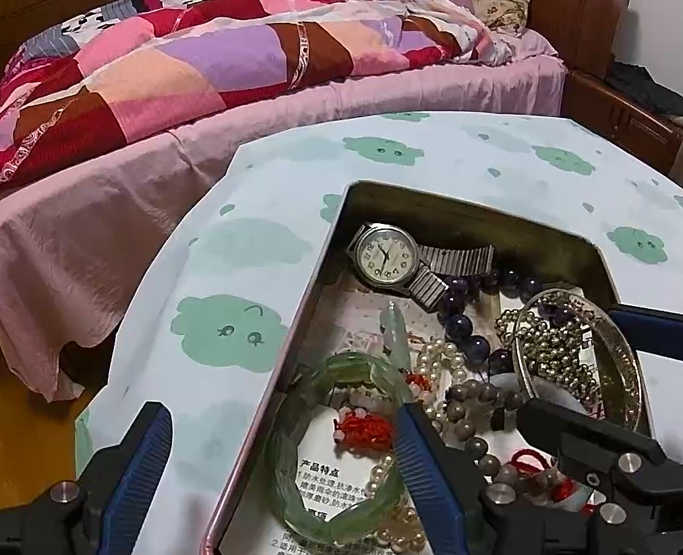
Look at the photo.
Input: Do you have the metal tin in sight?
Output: yes
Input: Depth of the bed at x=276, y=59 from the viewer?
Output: 79.4 centimeters or so.
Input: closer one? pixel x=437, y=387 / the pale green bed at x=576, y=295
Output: I don't see any pale green bed in this image.
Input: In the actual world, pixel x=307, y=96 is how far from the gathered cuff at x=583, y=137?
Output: The camera can't see the gathered cuff from here.
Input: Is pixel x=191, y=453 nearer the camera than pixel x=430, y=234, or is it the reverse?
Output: Pixel x=191, y=453, by the look of it.
